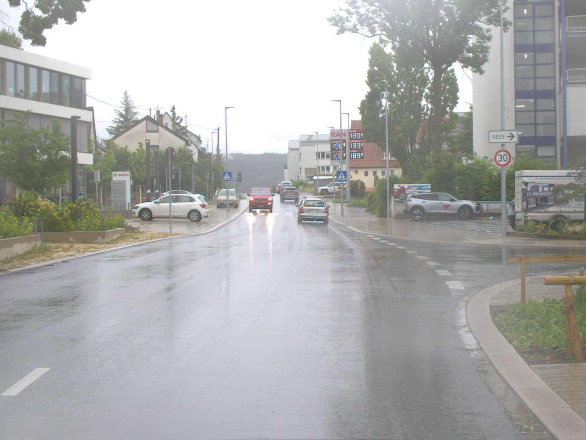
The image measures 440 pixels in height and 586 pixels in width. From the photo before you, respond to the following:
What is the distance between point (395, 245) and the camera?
139ft

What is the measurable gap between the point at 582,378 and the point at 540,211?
3206 cm

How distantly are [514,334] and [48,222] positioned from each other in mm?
23367

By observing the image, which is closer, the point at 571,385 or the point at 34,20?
the point at 571,385

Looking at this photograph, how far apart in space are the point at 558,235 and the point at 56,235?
1585 cm

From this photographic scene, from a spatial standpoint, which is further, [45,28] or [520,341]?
[45,28]

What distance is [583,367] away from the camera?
11005 millimetres

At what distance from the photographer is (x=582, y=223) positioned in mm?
41107

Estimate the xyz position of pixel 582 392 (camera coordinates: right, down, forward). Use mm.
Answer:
(2199, 1299, 9534)

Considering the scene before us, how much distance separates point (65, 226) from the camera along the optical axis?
3896cm

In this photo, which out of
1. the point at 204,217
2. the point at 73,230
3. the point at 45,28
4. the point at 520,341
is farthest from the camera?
the point at 204,217

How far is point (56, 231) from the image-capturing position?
127ft

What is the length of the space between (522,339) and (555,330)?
41 cm

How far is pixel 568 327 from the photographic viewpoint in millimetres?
13178

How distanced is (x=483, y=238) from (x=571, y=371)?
3120cm

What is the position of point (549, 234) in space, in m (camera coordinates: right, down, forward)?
(8.30, 0.48, 40.59)

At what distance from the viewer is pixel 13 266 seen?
26.2 metres

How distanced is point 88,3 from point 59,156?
1869 inches

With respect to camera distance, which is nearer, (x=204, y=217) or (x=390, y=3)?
(x=204, y=217)

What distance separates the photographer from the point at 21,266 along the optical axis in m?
26.1

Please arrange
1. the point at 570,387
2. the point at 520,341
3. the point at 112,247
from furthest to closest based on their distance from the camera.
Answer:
the point at 112,247, the point at 520,341, the point at 570,387

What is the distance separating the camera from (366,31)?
76.9 metres

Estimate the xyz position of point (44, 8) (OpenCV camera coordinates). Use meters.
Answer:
(-5.01, -4.22, 25.29)
